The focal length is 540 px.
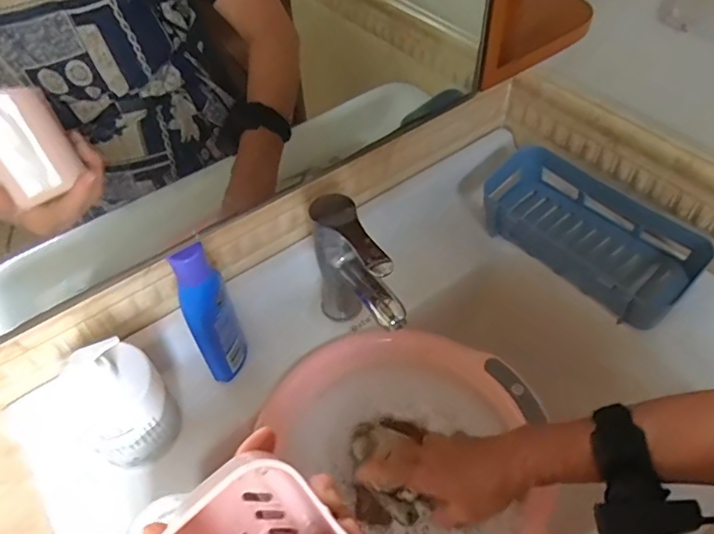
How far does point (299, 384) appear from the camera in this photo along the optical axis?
59.9 cm

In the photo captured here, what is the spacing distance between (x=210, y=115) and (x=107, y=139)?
15.6 cm

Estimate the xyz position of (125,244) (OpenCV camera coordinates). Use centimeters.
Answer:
(-33.3, -3.3, 77.4)

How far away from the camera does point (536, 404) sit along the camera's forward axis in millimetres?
573

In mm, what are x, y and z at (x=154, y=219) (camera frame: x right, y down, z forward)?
(-302, -71, 806)

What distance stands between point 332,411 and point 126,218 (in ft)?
1.378

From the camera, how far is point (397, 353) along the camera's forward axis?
2.005 feet

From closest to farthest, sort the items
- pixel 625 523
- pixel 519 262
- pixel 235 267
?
pixel 625 523
pixel 235 267
pixel 519 262

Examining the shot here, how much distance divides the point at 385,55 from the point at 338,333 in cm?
59.3

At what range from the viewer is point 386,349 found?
2.011 ft

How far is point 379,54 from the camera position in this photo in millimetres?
1015

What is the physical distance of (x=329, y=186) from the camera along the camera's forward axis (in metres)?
0.660

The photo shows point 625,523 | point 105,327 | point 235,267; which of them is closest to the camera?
point 625,523

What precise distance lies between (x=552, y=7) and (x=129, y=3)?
50.1cm

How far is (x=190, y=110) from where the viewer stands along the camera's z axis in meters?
0.786

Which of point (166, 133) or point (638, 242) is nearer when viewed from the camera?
point (638, 242)

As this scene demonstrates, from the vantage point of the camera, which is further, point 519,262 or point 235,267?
point 519,262

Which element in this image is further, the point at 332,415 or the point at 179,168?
the point at 179,168

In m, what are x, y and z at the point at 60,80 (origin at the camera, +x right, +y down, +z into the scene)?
(-0.358, -0.225, 0.651)

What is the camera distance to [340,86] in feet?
3.950

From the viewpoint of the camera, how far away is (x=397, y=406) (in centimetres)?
60.1

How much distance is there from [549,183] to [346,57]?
0.561m

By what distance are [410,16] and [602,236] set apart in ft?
1.583
